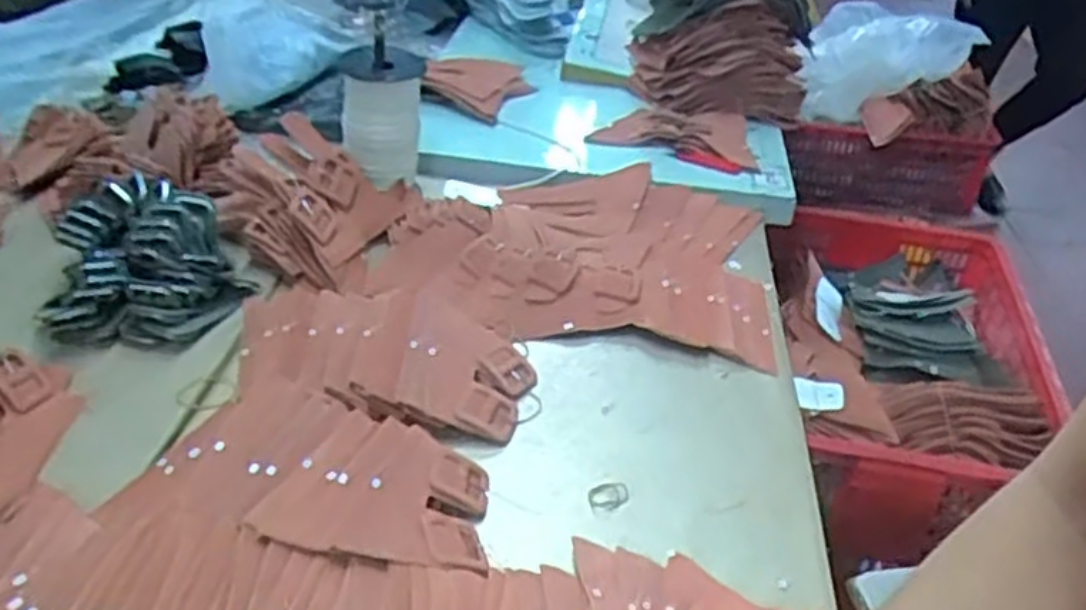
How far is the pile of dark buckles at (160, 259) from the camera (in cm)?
87.6
